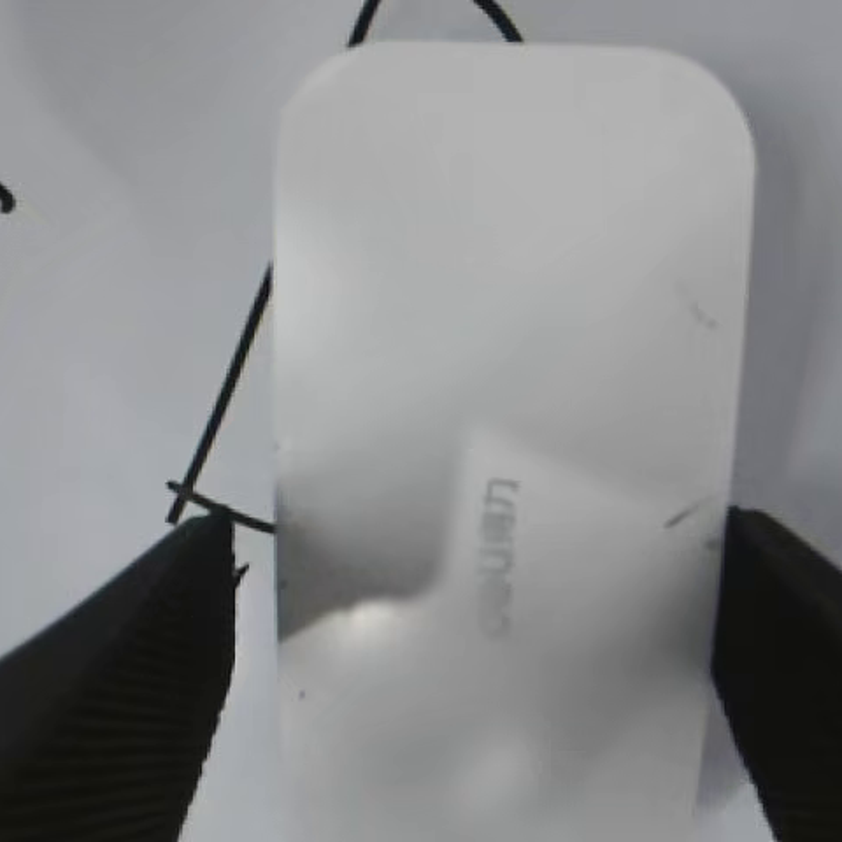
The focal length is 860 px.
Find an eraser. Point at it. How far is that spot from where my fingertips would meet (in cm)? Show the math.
Where the fingertips would meet: pixel (469, 569), depth ~ 12.1 cm
Eraser: pixel (509, 351), depth ~ 11.0 cm
Ahead = object depth - fingertip depth = 11.0 - 12.1 = -1.1 cm
Right of the fingertips ~ 0.5 cm
Down from the fingertips ~ -3.0 cm
Distance = sqrt(ahead**2 + right**2 + down**2) = sqrt((-1.1)**2 + 0.5**2 + (-3.0)**2) = 3.2 cm
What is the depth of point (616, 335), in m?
0.109
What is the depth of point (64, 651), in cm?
8.3
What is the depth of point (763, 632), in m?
0.102
